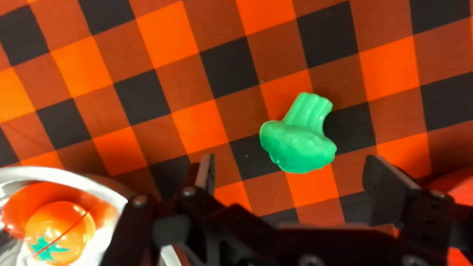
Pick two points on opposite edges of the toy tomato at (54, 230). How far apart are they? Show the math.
Actual span ≈ 5.4 cm
Edges: (31, 215), (83, 249)
Span in the image = √((83 − 31)² + (249 − 215)²) = 62 px
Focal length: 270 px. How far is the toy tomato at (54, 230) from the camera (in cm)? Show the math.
Depth = focal length × actual span ÷ span in the image = 270 × 5.4 ÷ 62 = 23.5 cm
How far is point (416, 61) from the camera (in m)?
0.216
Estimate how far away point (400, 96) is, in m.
0.224
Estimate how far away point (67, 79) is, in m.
0.244
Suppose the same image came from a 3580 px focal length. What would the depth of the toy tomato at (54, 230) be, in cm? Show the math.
Depth = focal length × actual span ÷ span in the image = 3580 × 5.4 ÷ 62 = 311.8 cm
